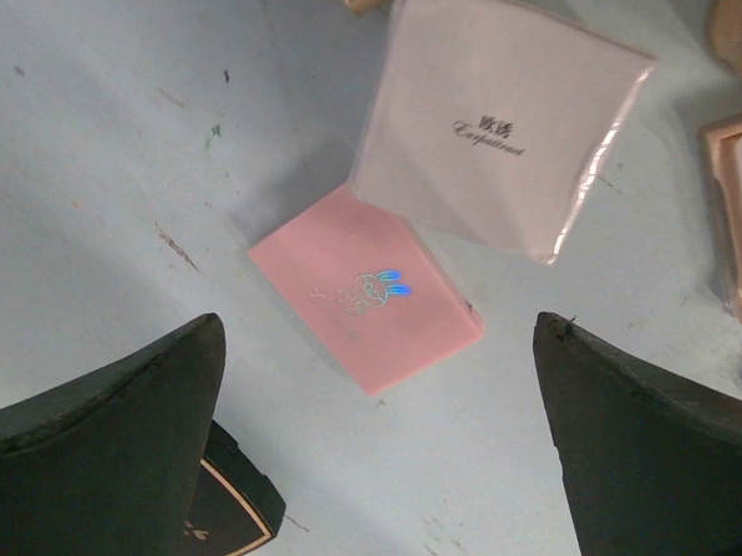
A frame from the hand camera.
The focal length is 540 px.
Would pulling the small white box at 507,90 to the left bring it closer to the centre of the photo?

yes

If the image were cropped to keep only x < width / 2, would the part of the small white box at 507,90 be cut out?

yes

